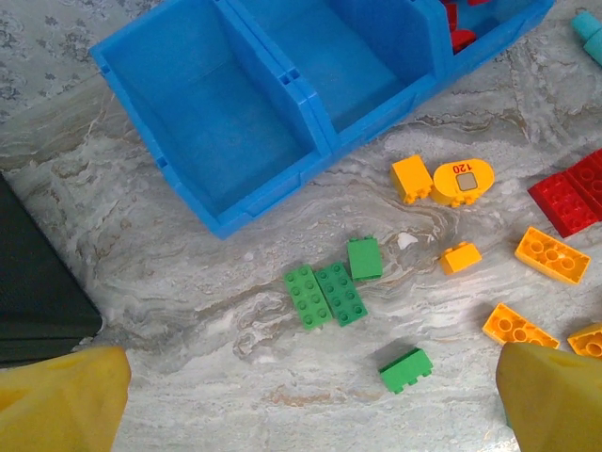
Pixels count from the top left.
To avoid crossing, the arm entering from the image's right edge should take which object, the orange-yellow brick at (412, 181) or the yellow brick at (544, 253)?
the yellow brick
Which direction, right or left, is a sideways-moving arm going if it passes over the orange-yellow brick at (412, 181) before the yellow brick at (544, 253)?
right
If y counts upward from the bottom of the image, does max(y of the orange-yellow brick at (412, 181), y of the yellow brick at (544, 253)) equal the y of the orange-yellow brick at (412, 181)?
yes
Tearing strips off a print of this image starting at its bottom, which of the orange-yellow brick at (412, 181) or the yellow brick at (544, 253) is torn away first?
the yellow brick
